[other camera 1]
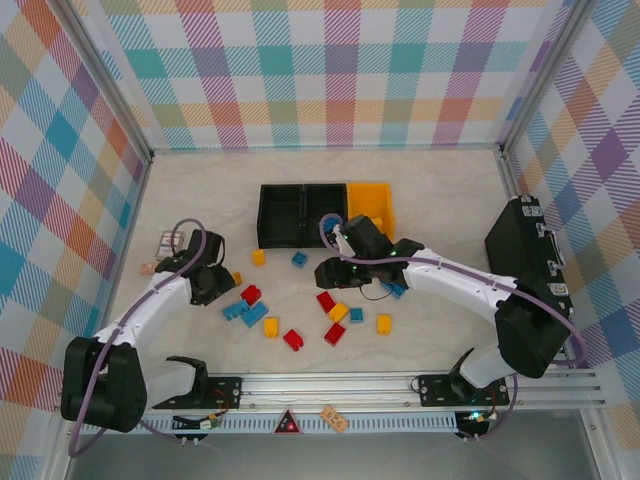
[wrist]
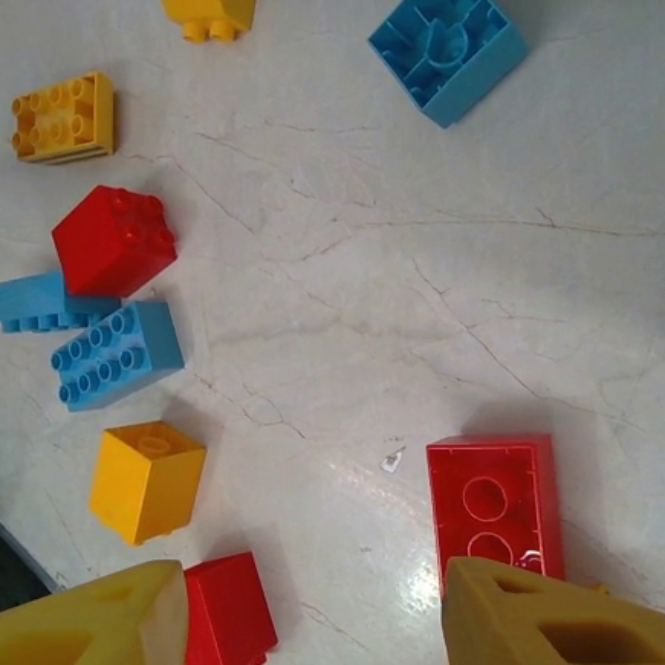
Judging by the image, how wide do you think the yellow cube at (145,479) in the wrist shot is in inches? 1.7
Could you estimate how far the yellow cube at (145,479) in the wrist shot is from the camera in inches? 9.3
